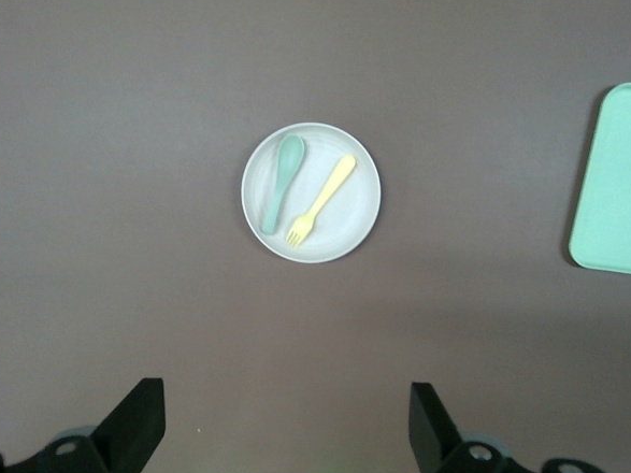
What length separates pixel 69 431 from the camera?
67.4 centimetres

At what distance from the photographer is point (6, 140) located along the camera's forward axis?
0.62 metres

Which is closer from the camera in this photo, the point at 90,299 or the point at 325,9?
the point at 325,9

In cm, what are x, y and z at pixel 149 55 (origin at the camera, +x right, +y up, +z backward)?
(-23.9, 26.1, -60.4)

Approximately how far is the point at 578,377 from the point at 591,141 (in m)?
0.37

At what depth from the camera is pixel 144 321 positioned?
0.65 metres

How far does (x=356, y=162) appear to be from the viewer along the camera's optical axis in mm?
612

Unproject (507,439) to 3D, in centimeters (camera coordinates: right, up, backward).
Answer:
(31.4, -33.0, -66.5)

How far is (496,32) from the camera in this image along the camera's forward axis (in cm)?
59.4

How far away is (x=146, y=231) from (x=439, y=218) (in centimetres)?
44.3

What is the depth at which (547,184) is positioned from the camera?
24.29 inches

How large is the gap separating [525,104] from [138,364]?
711 millimetres

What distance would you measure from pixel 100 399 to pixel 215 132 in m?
0.47

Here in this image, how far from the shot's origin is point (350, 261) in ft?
2.09

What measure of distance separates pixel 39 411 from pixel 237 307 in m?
0.38

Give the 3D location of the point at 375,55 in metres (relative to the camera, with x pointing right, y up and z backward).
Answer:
(0.086, 0.258, -0.600)

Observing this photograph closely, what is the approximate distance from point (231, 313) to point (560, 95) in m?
0.58

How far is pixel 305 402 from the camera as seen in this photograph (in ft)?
2.17

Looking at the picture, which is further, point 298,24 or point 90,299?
point 90,299

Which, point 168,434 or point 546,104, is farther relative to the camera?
point 168,434

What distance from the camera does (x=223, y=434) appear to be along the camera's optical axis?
671mm
